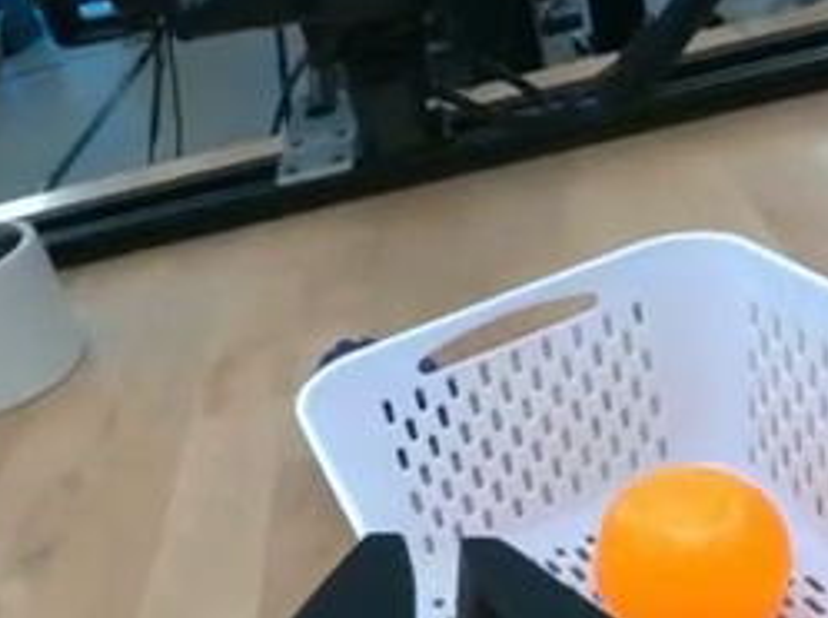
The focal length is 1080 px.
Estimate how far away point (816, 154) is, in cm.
56.7
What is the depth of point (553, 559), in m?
0.34
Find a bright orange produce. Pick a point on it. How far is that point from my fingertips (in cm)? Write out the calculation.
Where the fingertips would meet: pixel (444, 594), depth ≈ 11.0 cm
Bright orange produce: pixel (693, 549), depth ≈ 28.3 cm
Forward = object depth - fingertip depth = 28.3 - 11.0 = 17.3 cm
Right of the fingertips ≈ 8.2 cm
Down from the fingertips ≈ 1.9 cm
Total distance = √(forward² + right² + down²) = √(17.3² + 8.2² + 1.9²) = 19.2 cm
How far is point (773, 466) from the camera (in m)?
0.34
